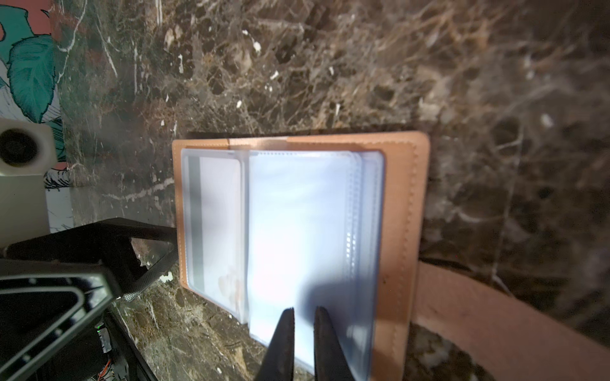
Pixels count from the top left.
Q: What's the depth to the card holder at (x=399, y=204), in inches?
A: Measured from the camera, the card holder at (x=399, y=204) is 2.9 inches away.
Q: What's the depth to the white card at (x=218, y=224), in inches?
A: Measured from the camera, the white card at (x=218, y=224) is 5.1 inches away.
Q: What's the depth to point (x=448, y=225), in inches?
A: Measured from the camera, point (x=448, y=225) is 2.8 inches away.
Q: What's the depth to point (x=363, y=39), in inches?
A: Measured from the camera, point (x=363, y=39) is 3.1 inches away.
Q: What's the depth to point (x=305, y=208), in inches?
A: Measured from the camera, point (x=305, y=208) is 3.6 inches away.
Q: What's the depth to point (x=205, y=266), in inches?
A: Measured from the camera, point (x=205, y=266) is 5.7 inches away.
